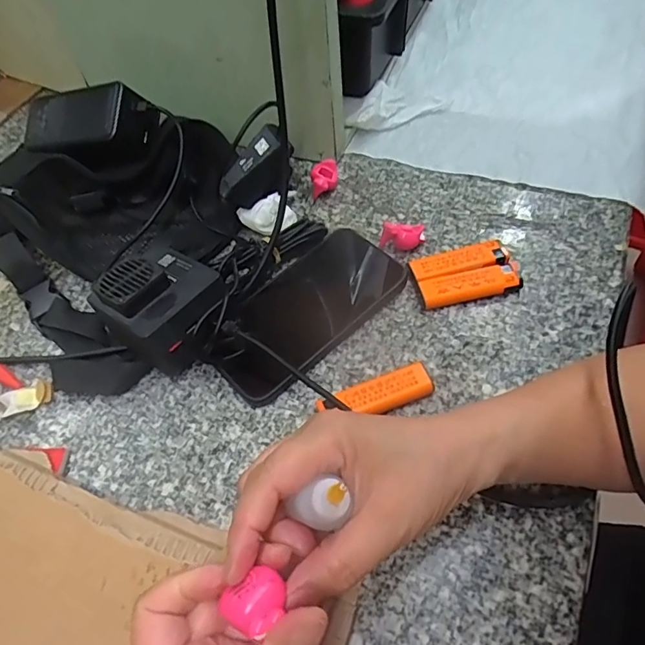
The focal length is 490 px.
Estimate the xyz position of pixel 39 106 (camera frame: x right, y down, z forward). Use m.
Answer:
(-0.281, -0.215, 0.489)

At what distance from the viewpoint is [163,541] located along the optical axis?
0.299m

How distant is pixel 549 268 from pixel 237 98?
1.084 feet

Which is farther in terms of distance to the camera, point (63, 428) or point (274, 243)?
point (274, 243)

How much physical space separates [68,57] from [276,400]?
0.466m

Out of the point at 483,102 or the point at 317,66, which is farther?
the point at 483,102

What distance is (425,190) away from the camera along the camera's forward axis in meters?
0.466

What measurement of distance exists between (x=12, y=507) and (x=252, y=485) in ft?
0.682

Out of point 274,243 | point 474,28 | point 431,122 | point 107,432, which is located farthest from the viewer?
point 474,28

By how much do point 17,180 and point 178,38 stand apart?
20.2cm

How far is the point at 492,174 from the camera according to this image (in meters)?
0.463

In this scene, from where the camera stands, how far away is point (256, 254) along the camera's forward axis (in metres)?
0.397

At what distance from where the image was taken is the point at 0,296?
1.411 feet

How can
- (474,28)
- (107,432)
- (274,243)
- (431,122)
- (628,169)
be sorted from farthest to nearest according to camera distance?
(474,28) > (431,122) > (628,169) > (274,243) > (107,432)

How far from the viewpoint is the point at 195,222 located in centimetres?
45.4

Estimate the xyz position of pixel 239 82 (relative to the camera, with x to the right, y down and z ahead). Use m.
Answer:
(-0.078, -0.225, 0.460)

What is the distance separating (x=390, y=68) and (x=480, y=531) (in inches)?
19.68

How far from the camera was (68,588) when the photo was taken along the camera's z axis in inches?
11.20

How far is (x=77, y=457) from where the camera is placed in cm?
34.2

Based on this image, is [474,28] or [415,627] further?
[474,28]

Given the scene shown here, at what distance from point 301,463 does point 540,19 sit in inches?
22.89

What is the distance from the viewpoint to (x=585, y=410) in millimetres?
261

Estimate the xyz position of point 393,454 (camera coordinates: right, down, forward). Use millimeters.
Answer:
(31, 58, 217)
